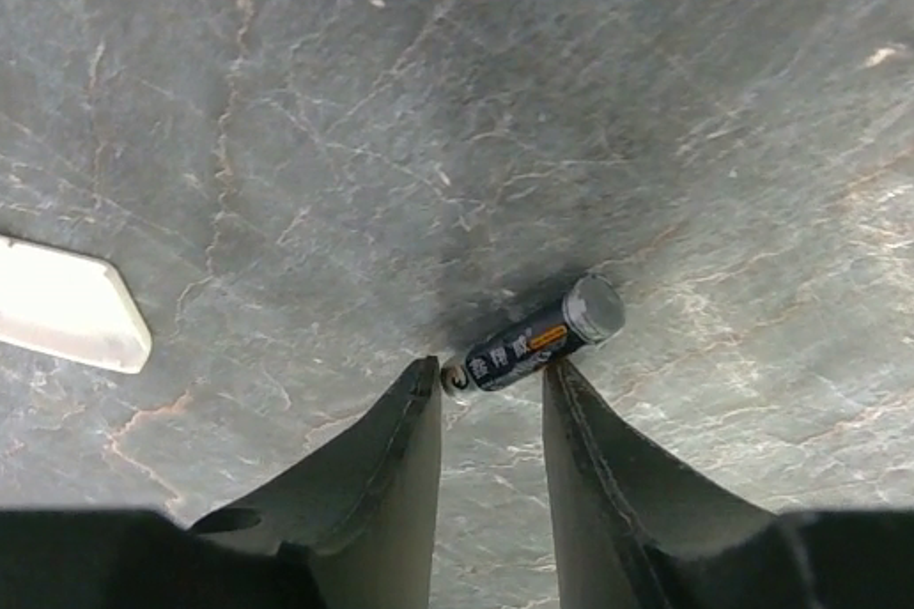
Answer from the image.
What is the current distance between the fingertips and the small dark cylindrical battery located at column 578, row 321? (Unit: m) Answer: About 0.031 meters.
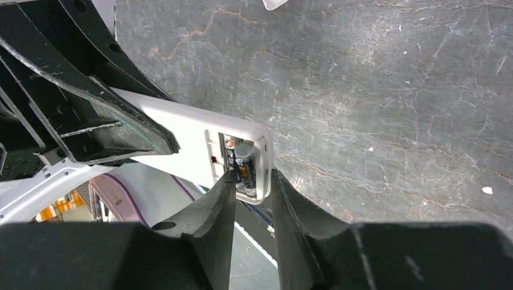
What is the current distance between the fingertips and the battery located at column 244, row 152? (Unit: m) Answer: About 0.020 meters.
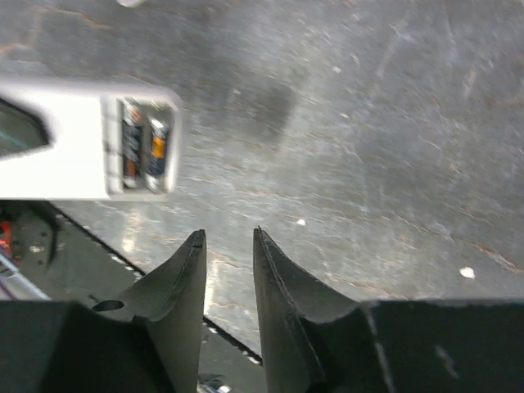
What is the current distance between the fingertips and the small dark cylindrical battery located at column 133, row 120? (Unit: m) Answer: About 0.065 meters.
